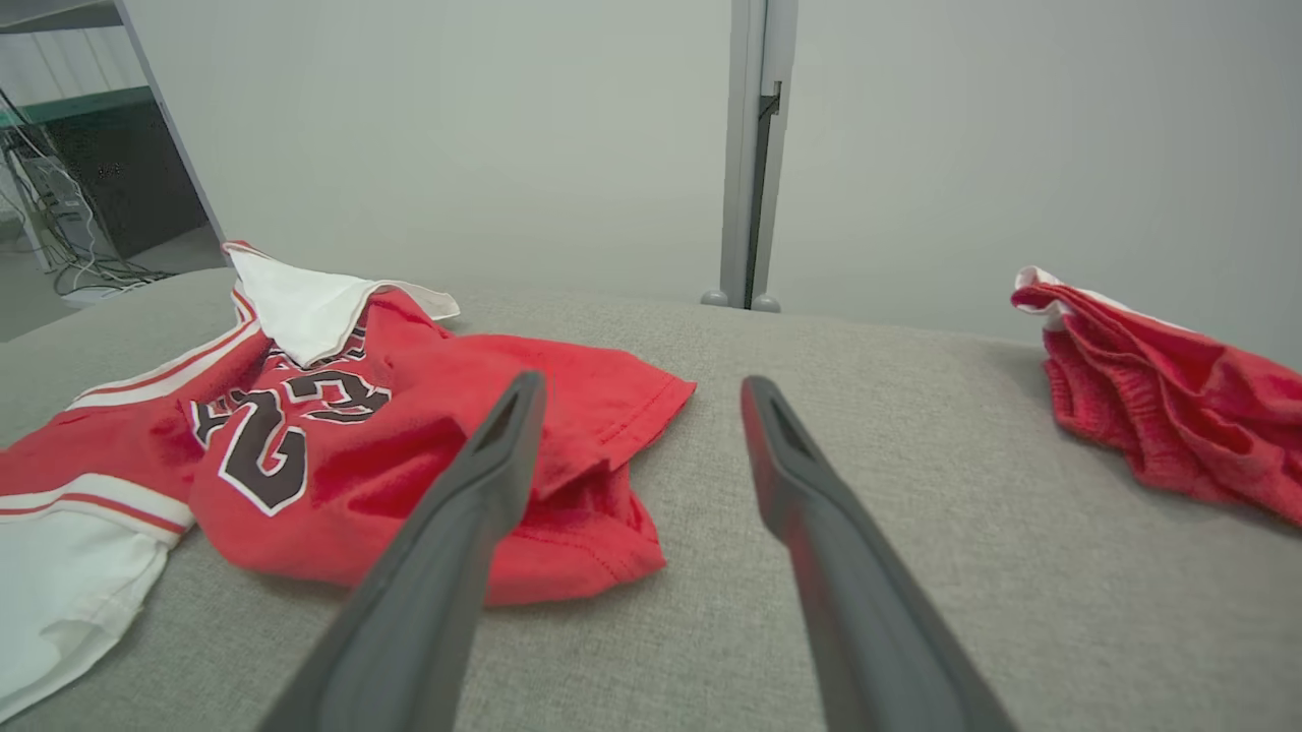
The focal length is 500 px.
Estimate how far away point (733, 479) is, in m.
0.22
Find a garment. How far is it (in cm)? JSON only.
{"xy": [1182, 400], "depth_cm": 19.6}
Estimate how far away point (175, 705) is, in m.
0.15
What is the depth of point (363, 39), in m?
0.64
